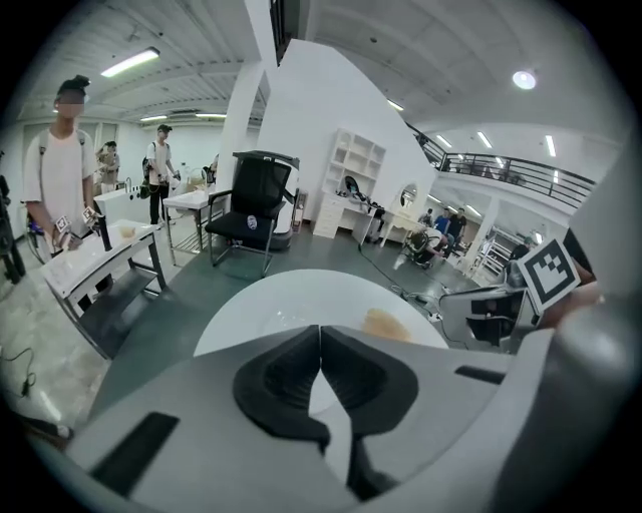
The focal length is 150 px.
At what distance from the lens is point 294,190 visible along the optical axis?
1.61 m

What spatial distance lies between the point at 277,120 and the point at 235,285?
2.71 metres

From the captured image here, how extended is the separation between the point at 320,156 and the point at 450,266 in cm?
437.1

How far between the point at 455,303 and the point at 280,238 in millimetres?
2734

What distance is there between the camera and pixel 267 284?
12.58 inches

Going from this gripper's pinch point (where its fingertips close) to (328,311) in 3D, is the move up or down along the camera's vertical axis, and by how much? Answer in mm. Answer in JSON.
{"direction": "down", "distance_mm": 68}

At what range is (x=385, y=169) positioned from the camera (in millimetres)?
2698

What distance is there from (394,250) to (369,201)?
4.151 ft

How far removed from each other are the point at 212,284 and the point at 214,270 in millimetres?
192

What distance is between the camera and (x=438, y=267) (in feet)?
10.04

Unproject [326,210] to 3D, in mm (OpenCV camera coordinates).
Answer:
(111, -702, 2434)

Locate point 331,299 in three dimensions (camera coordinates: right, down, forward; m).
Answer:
(0.027, 0.105, 0.336)

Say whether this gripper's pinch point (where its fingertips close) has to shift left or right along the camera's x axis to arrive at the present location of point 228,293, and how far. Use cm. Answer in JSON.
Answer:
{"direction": "left", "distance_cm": 70.8}

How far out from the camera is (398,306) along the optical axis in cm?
37.2

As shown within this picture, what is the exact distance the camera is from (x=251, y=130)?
363.5 cm

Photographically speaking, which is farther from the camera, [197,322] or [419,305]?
[419,305]

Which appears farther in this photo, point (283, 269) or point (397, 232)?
point (397, 232)

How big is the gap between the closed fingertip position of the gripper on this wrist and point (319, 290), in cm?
24.4

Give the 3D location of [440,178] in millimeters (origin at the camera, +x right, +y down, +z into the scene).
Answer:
(4321, -2669, 4220)

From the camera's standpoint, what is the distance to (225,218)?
3.701 feet

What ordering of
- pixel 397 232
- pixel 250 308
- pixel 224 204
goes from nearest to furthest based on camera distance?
pixel 250 308
pixel 224 204
pixel 397 232

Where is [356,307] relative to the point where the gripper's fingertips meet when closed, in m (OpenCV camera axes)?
(0.077, 0.071, 0.222)

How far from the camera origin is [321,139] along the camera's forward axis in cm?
231.0

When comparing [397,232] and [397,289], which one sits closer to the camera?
[397,289]

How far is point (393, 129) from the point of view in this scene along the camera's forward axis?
7.658 ft

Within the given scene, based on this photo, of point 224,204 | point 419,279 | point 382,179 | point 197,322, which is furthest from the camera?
point 382,179

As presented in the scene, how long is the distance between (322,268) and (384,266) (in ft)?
3.71
